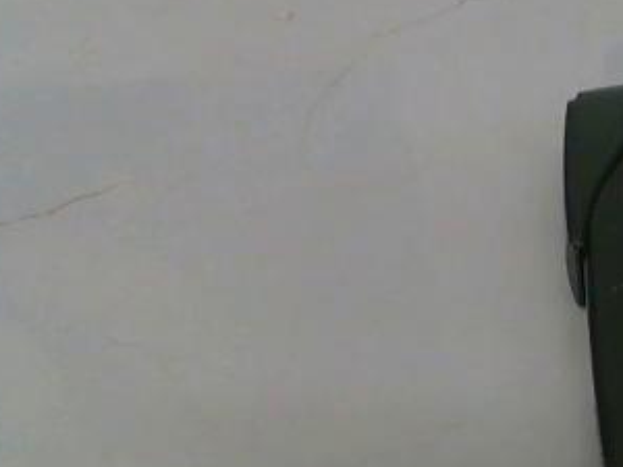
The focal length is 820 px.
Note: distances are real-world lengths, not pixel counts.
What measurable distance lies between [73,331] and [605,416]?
0.151 meters

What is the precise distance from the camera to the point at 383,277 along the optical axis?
0.226 metres

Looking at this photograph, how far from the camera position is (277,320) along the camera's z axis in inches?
8.83

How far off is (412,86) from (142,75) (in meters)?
0.107

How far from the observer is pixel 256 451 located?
19.8cm

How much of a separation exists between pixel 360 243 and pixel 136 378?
0.237ft

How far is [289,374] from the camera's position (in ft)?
0.693

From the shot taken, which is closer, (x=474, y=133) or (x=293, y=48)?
(x=474, y=133)

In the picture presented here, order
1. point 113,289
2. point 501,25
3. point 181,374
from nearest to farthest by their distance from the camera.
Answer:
point 181,374 → point 113,289 → point 501,25

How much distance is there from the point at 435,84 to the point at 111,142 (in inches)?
4.54

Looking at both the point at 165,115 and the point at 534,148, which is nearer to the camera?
the point at 534,148

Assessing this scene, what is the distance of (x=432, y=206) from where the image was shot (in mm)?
241

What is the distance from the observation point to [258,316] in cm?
22.7

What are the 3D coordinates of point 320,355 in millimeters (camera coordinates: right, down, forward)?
(3, 32, 213)

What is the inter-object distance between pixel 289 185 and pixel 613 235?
0.109 metres

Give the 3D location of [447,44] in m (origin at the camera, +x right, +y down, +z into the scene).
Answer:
(0.049, -0.068, 0.295)

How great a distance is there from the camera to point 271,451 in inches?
7.75

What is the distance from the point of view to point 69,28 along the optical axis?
361 mm

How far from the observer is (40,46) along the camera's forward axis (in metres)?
0.355

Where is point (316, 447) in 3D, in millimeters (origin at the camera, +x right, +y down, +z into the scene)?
(1, 52, 195)

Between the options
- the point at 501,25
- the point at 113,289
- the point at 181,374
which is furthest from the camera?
the point at 501,25

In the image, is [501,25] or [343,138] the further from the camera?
[501,25]

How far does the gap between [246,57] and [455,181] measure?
11.0 centimetres
